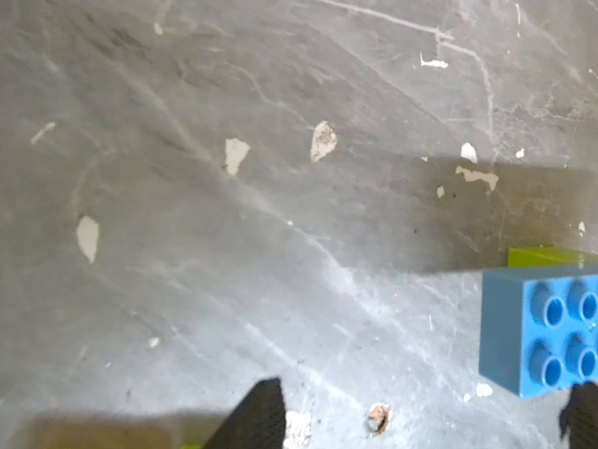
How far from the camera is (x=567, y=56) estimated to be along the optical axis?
0.20 metres

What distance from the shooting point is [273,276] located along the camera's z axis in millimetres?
164

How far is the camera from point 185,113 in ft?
0.49

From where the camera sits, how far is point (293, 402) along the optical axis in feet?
0.56

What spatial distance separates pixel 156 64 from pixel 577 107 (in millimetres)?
190

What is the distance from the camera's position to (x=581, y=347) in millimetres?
132

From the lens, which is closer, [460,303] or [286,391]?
[286,391]

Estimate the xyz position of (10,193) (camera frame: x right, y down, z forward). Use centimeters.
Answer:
(-7.0, -0.9, 14.1)

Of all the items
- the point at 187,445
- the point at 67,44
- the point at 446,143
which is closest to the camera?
the point at 67,44

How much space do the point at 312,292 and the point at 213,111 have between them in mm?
65

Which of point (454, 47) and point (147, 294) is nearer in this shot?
point (147, 294)

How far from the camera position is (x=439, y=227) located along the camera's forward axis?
18.4 cm

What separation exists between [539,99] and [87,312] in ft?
0.62

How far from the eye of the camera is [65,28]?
0.457ft

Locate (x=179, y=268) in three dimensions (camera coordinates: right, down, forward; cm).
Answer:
(-3.3, 1.1, 15.5)

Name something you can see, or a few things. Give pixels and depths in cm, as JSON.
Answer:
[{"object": "blue brick", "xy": [566, 331], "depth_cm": 13.5}]

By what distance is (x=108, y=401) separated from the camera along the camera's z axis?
0.504ft

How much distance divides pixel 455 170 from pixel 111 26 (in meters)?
0.13
